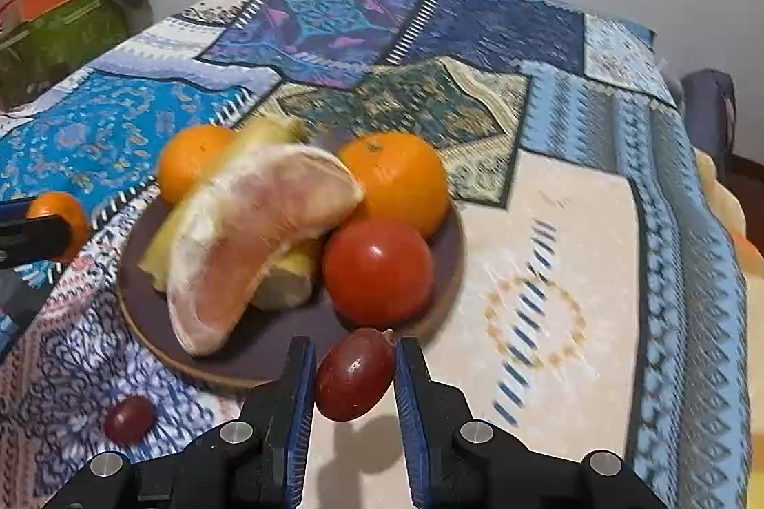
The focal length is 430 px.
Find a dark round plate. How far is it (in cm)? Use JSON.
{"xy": [448, 278], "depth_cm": 20.0}
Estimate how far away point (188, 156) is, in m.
0.23
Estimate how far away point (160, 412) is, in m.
0.18
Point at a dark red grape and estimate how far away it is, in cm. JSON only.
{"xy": [354, 375], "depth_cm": 10.5}
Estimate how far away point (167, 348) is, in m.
0.18
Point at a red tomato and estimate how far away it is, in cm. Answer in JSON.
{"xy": [377, 268], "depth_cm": 17.3}
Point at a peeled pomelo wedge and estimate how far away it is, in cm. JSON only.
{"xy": [253, 234], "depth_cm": 17.8}
